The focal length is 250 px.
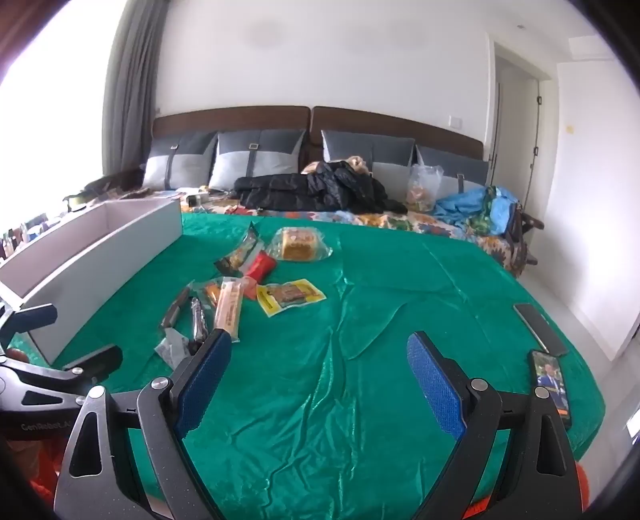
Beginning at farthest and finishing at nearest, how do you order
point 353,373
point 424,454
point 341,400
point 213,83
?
point 213,83 > point 353,373 > point 341,400 > point 424,454

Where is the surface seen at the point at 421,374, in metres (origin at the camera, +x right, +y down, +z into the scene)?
(0.047, 0.049, 0.096)

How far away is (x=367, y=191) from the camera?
1092 mm

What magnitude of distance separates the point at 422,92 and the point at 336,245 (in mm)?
1551

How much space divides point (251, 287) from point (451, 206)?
1.36m

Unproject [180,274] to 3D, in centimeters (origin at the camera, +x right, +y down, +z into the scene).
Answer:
(-26.4, 1.8, 42.6)

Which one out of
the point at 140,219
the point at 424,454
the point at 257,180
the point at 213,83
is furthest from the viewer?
the point at 213,83

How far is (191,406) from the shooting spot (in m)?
0.07

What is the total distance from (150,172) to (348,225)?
1.52m

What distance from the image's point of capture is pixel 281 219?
733 mm

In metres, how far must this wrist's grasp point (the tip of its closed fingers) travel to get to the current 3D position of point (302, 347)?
0.19

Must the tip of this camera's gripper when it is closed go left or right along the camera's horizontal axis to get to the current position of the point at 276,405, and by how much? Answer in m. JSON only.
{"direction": "left", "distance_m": 0.043}

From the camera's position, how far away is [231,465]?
0.15 meters

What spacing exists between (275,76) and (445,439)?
6.367 feet

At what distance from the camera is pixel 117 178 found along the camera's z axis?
1.29 metres

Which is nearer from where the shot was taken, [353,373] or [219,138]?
[353,373]

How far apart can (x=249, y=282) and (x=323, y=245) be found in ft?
0.58

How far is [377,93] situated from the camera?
135.4 cm

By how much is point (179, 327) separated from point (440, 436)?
0.36 m

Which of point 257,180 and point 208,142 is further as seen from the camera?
point 208,142

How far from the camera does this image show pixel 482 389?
64mm

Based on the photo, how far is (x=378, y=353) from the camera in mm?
300

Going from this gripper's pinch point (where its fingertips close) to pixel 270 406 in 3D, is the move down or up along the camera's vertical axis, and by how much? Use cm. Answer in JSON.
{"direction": "down", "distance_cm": 11.0}

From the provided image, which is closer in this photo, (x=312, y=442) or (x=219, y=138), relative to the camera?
(x=312, y=442)

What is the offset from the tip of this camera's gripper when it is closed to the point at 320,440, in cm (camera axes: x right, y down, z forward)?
(0.2, 13.0, 6.2)

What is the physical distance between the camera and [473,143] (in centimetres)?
139.4

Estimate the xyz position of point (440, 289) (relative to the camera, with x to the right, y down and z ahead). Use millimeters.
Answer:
(248, 48, 449)
